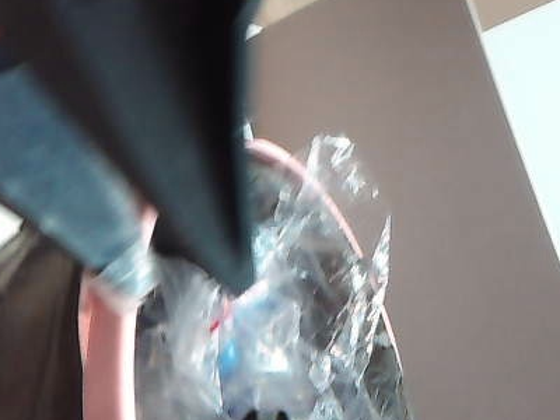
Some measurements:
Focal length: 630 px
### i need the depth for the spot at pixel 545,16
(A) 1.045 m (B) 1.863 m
B

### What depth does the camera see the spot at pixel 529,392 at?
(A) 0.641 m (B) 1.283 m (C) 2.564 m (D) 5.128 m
A

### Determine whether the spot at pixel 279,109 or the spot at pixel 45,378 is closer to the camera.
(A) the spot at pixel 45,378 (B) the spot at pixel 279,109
A

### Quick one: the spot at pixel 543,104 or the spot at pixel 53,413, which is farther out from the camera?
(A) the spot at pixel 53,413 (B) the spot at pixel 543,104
B

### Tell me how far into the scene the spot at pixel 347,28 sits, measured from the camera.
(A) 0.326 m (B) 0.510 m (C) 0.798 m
C

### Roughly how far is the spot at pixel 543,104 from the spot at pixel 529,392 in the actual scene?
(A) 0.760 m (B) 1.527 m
B

